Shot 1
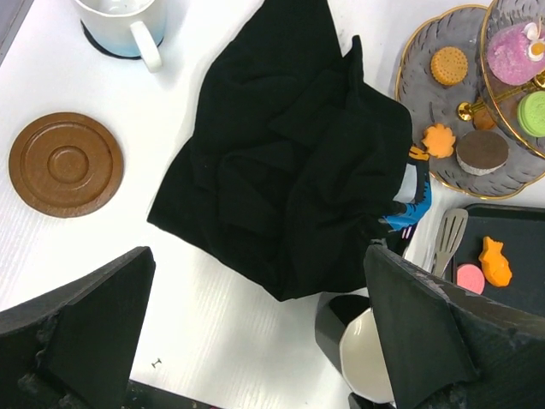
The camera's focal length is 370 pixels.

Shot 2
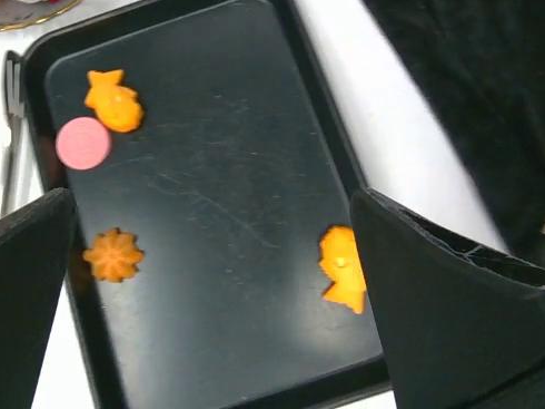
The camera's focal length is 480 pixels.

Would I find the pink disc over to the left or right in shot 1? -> Right.
